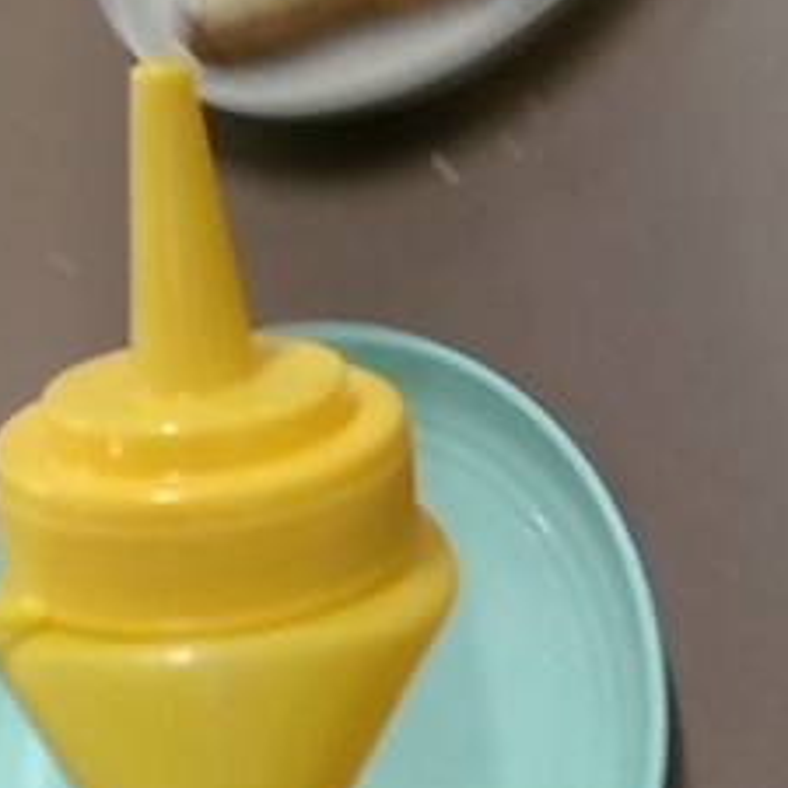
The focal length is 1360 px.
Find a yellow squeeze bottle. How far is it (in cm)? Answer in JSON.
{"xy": [218, 541], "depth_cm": 10.5}
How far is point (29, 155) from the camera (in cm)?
46.3
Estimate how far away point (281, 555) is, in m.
0.106
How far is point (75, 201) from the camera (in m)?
0.444
